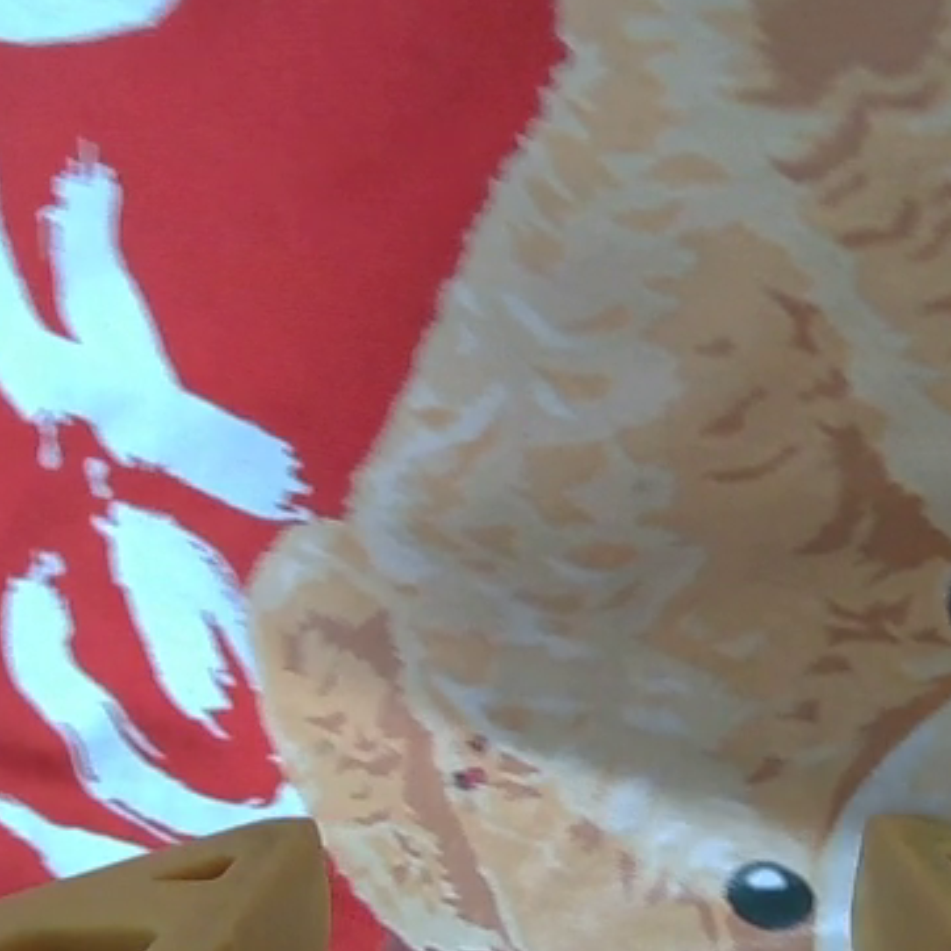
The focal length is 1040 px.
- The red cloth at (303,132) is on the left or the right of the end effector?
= left
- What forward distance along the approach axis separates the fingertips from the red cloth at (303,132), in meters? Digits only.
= 0.032
